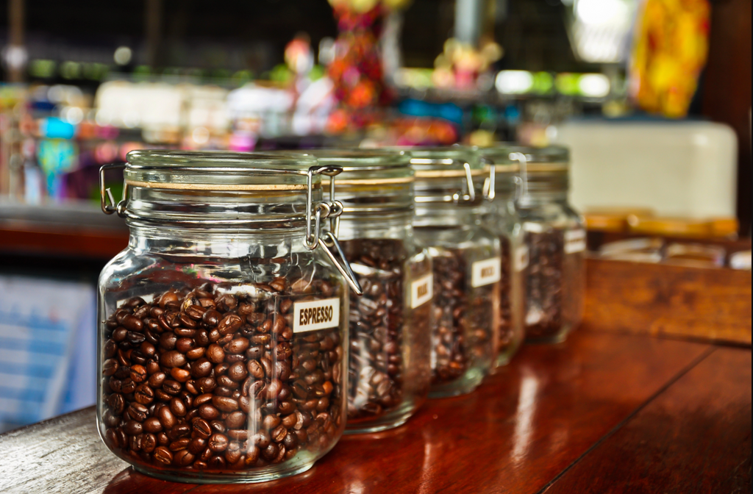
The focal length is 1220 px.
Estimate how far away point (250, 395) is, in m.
0.551
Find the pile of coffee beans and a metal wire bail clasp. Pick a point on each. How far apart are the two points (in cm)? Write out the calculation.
Pile of coffee beans: pixel (220, 377), depth ≈ 54.6 cm
Metal wire bail clasp: pixel (332, 234), depth ≈ 58.9 cm
Difference across the image ≈ 8.1 cm
Depth difference = 58.9 - 54.6 = 4.3 cm
Straight-line distance = √(difference across the image² + depth difference²) = √(8.1² + 4.3²) = 9.2 cm
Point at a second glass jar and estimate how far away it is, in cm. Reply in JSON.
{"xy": [382, 287], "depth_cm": 62.7}
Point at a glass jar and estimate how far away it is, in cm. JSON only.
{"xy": [221, 320], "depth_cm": 54.5}
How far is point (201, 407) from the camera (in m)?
0.545
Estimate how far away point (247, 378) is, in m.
0.550
